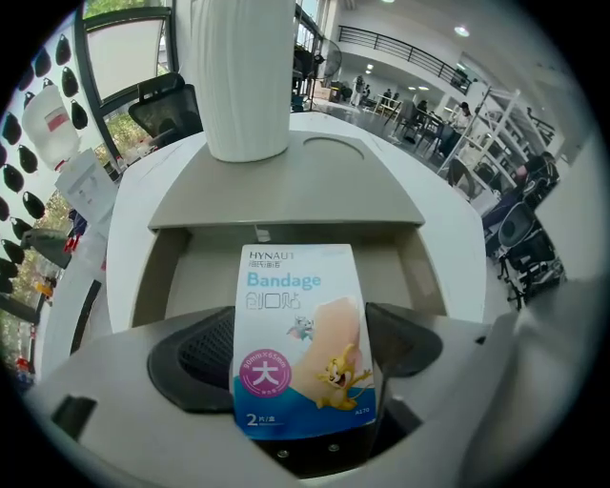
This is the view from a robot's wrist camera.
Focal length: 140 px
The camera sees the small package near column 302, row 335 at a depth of 0.07 m.
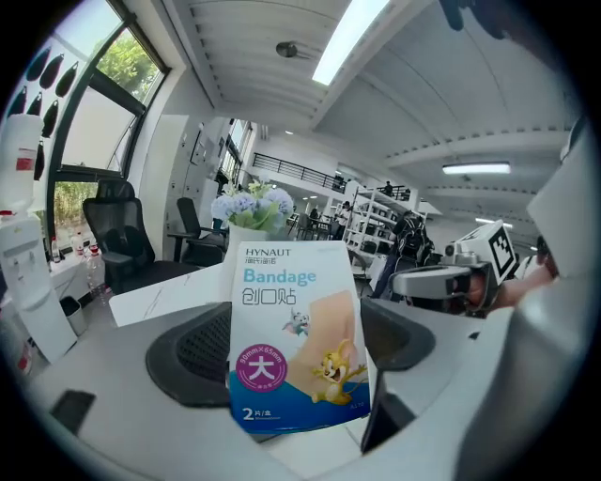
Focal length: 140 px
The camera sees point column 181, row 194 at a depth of 1.40 m.
